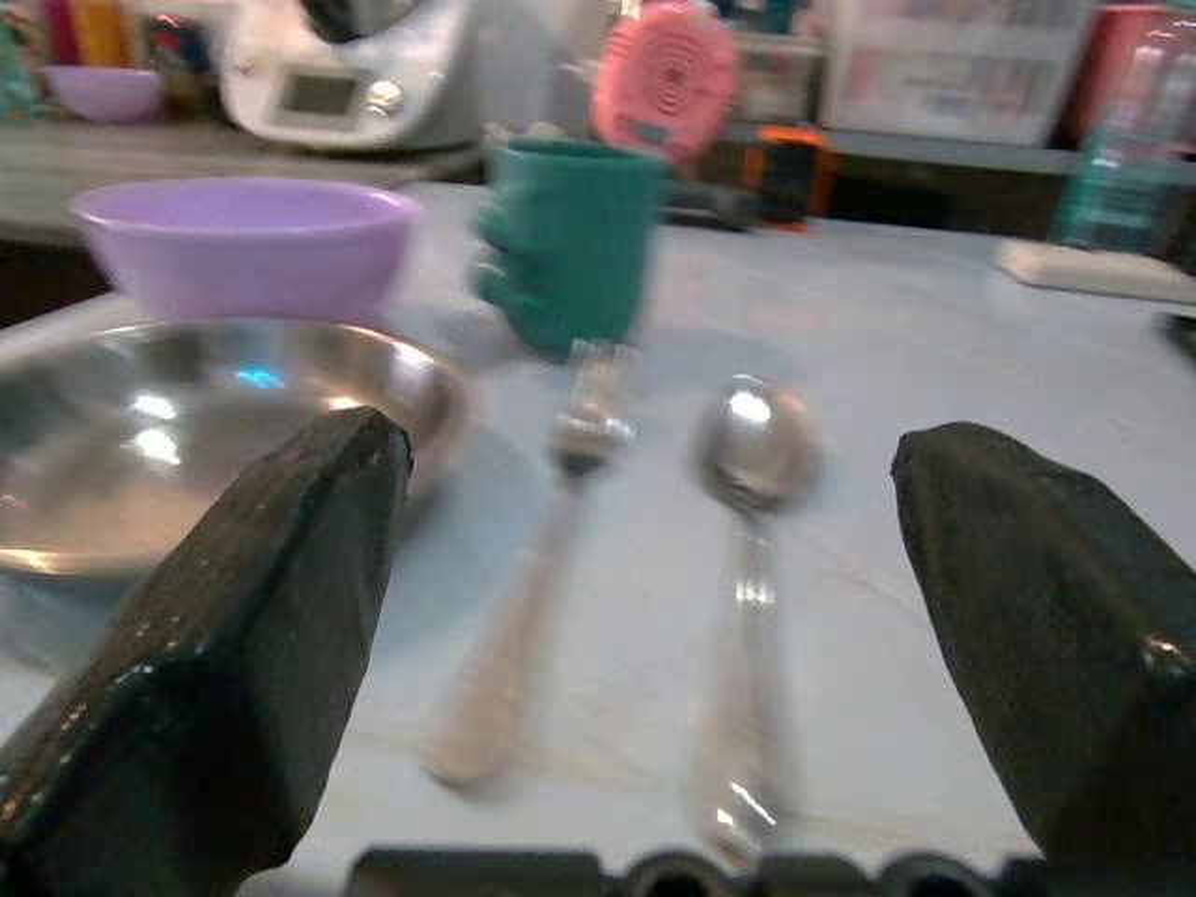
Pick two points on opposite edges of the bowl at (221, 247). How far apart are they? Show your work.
Actual size ≈ 12.4 cm
Edges: (87, 244), (405, 253)
Size in pixels = sqrt((405 - 87)^2 + (253 - 244)^2) = 318 px
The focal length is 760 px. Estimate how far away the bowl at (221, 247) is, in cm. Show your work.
Depth = focal length * actual size / size in pixels = 760 * 12.4 / 318 = 29.6 cm
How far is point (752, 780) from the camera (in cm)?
16.2
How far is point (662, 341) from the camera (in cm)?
39.8
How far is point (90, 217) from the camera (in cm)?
29.4
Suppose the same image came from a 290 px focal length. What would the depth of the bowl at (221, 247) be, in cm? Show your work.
Depth = focal length * actual size / size in pixels = 290 * 12.4 / 318 = 11.3 cm
